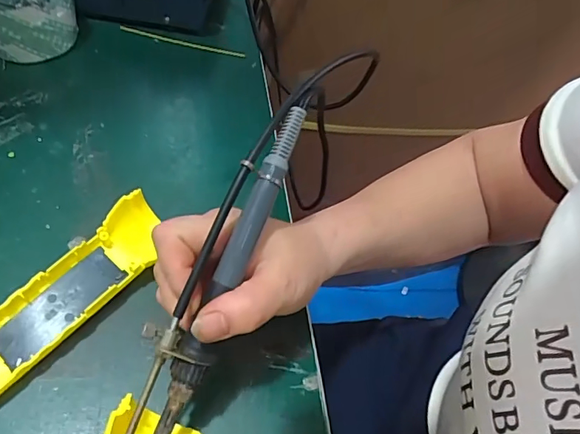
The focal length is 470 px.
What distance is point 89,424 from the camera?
0.828ft

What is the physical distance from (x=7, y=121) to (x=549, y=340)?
40.8cm

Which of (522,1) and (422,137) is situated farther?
(422,137)

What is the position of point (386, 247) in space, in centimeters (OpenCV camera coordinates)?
(6.1, 2.2, 33.3)

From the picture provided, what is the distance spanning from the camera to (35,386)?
10.16 inches

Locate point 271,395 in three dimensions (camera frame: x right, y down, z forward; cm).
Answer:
(-1.3, 11.0, 28.6)

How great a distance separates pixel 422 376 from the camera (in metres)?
0.420

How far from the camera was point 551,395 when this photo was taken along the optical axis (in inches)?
8.79

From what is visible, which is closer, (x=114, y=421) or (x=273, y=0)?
(x=114, y=421)

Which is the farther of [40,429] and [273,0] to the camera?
[273,0]

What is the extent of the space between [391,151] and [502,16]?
0.230 metres

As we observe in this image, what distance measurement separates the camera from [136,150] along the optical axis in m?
0.379

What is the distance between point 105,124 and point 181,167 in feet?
0.266

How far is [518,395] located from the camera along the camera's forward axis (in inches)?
9.13

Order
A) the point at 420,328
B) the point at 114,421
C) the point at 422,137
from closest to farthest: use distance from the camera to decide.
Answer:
1. the point at 114,421
2. the point at 420,328
3. the point at 422,137

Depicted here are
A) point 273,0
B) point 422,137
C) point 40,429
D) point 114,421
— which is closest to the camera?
point 114,421

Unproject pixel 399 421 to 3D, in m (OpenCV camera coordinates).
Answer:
(0.087, 0.170, 0.403)

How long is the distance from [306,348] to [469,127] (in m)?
0.581

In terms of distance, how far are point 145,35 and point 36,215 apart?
0.240m

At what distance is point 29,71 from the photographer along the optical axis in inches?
16.50

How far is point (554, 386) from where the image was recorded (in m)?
0.225

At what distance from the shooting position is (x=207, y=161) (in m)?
0.387

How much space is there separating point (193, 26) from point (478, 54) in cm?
40.3
